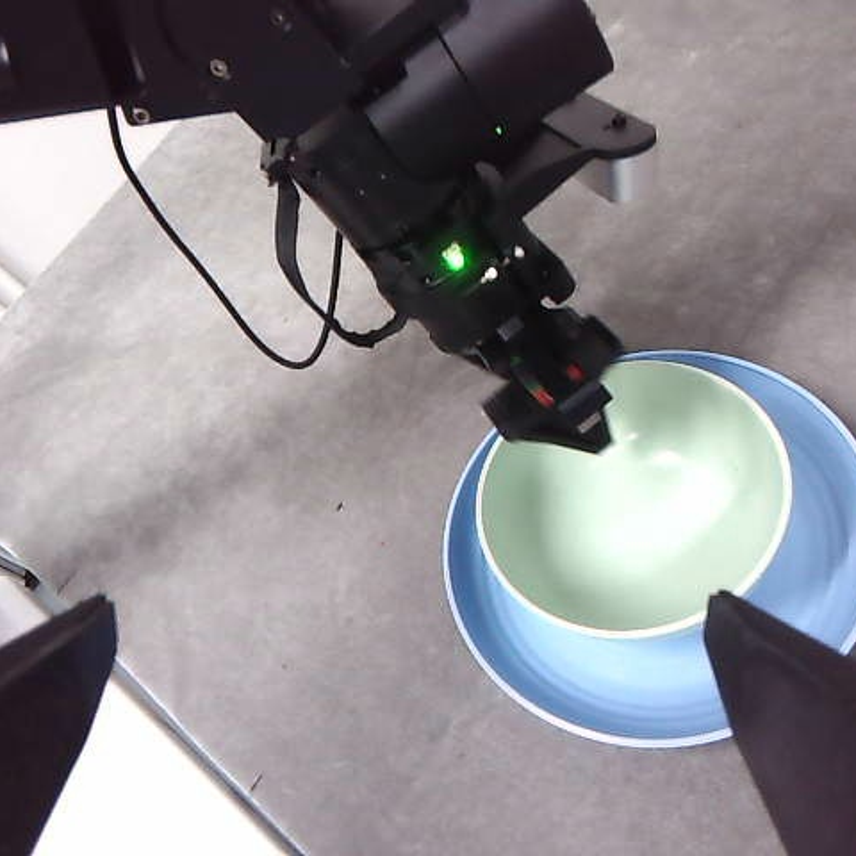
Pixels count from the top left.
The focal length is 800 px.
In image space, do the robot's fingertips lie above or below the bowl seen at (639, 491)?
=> below
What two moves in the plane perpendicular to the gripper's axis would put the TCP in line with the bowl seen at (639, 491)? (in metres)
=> right: 0.115 metres; down: 0.105 metres
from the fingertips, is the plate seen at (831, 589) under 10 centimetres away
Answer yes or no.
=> no
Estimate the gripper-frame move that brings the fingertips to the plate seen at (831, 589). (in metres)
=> right: 0.179 metres; down: 0.118 metres; forward: 0.192 metres
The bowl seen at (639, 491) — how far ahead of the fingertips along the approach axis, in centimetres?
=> 26.2 centimetres
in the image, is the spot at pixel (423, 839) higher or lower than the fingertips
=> lower
